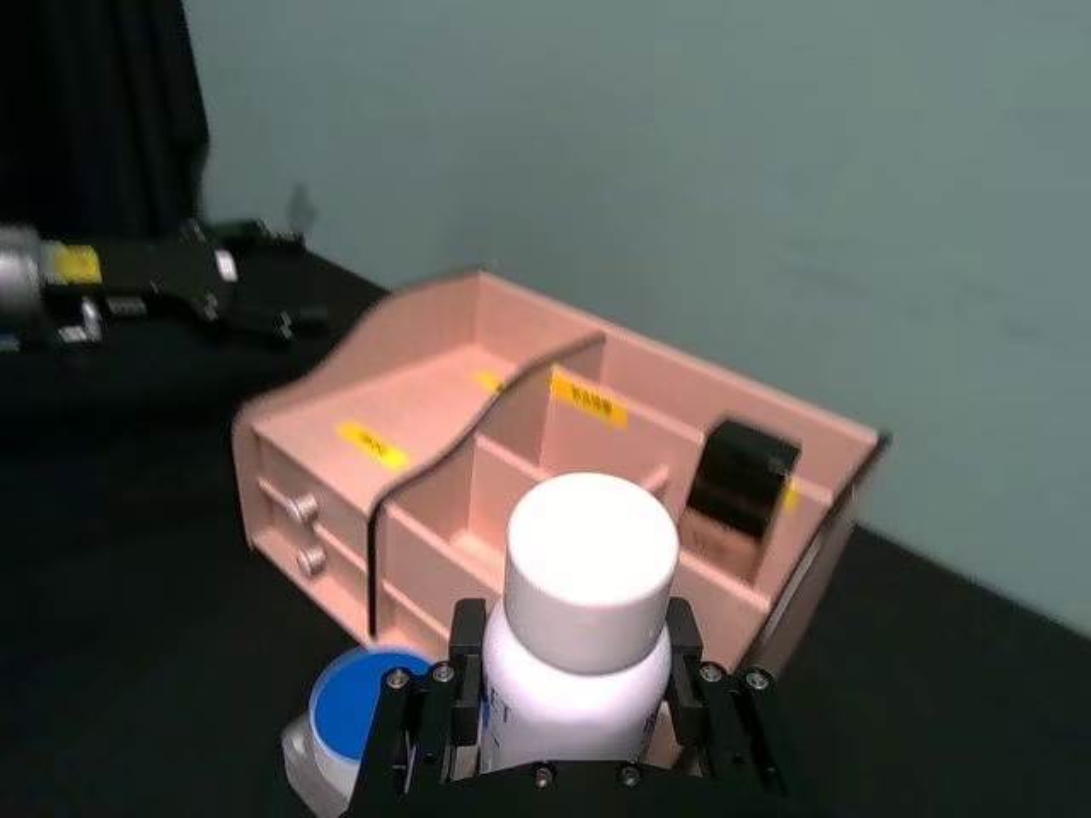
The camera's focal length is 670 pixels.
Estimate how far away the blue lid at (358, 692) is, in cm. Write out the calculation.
Real span ≈ 4.2 cm
Opposite edges: (322, 742), (388, 653)
Apparent span = √((388 − 322)² + (742 − 653)²) = 111 px
Depth = focal length × real span ÷ apparent span = 670 × 4.2 ÷ 111 = 25.4 cm
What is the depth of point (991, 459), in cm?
43.8
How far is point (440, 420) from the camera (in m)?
0.390
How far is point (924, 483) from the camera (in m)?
0.469
